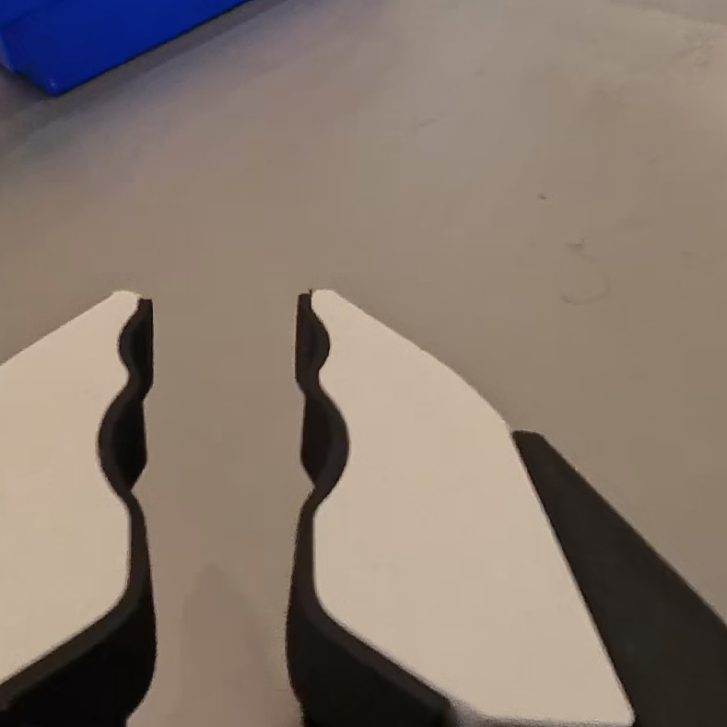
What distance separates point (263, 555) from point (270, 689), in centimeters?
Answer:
Roughly 4cm in a straight line.
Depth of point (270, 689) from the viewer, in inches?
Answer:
Approximately 7in.
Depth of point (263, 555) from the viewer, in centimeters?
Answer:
Approximately 21cm.
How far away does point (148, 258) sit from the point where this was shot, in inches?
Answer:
I'd estimate 12in.
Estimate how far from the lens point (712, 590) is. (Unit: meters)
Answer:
About 0.20m from the camera.
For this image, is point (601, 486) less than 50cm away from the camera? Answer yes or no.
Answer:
yes
